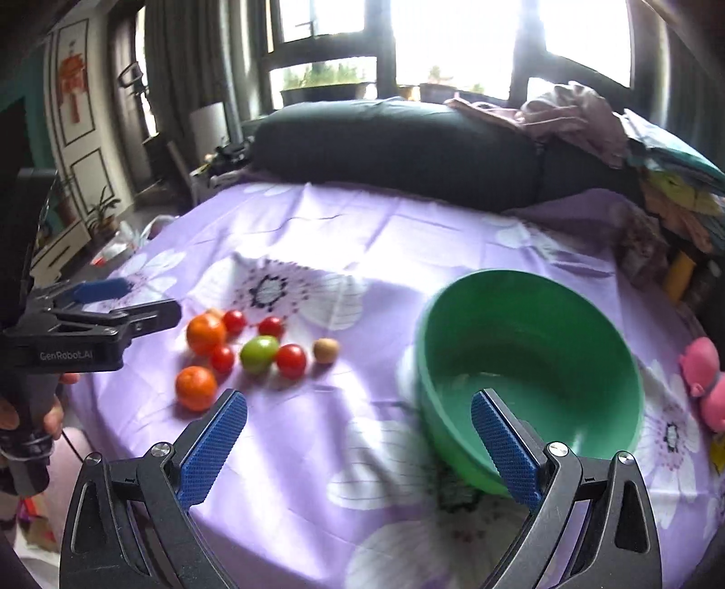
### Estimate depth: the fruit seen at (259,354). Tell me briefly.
From the lens, the fruit seen at (259,354) is about 24.4 centimetres away.

